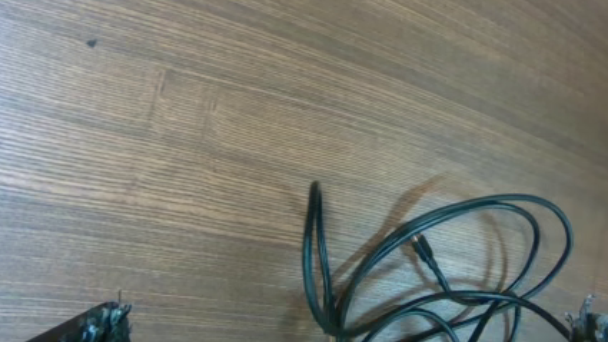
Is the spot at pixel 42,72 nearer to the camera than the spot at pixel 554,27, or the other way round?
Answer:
the spot at pixel 42,72
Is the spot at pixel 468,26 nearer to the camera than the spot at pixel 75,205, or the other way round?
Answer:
the spot at pixel 75,205
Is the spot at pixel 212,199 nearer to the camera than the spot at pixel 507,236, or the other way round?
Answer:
the spot at pixel 212,199
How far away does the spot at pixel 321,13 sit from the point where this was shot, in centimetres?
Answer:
36.9 cm
